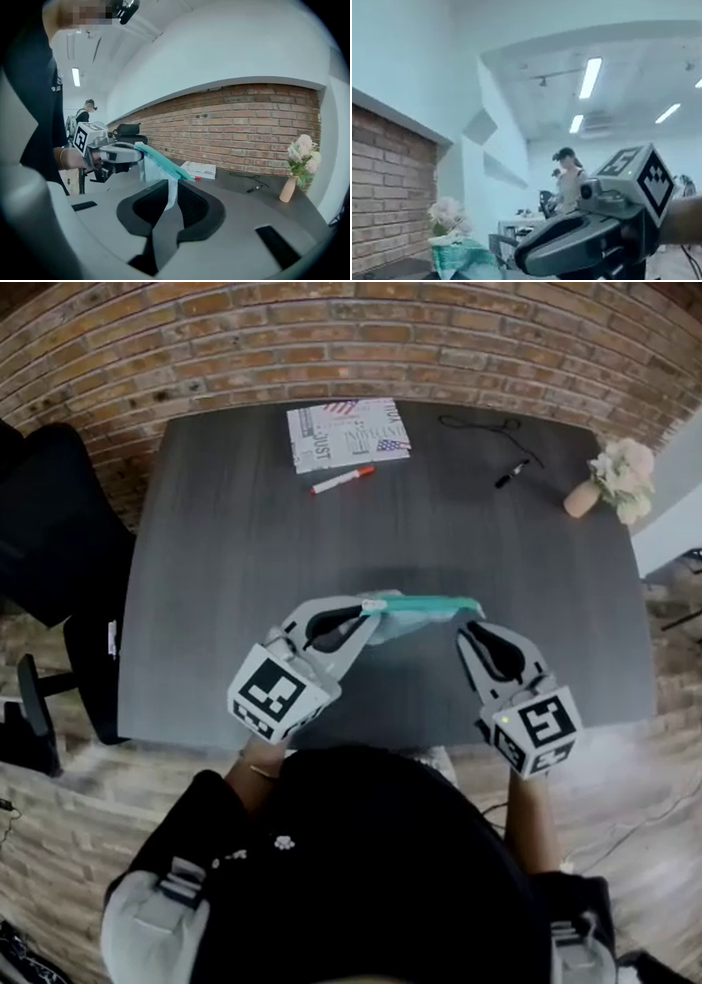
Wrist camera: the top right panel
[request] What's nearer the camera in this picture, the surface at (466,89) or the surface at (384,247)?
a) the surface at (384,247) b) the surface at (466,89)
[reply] a
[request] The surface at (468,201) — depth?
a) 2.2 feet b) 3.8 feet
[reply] b
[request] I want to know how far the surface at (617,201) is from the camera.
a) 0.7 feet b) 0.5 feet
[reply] a
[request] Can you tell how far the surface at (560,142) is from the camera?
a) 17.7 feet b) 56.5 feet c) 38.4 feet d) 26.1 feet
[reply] a
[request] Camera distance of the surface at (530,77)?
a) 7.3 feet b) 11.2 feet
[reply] b
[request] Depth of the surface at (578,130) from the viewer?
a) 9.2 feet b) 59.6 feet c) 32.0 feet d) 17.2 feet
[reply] d
